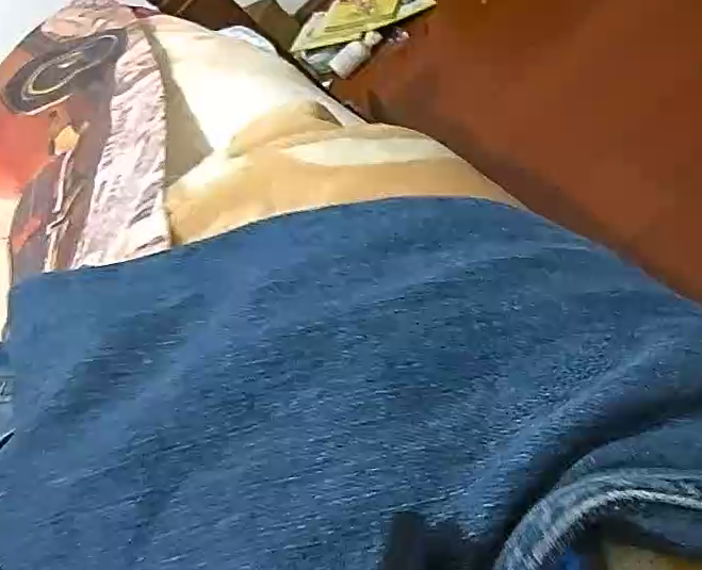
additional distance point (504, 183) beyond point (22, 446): 28 in
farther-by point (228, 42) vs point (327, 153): 10 in
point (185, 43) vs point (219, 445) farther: Point (185, 43)
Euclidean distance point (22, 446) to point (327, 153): 6 in
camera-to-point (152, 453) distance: 6 in
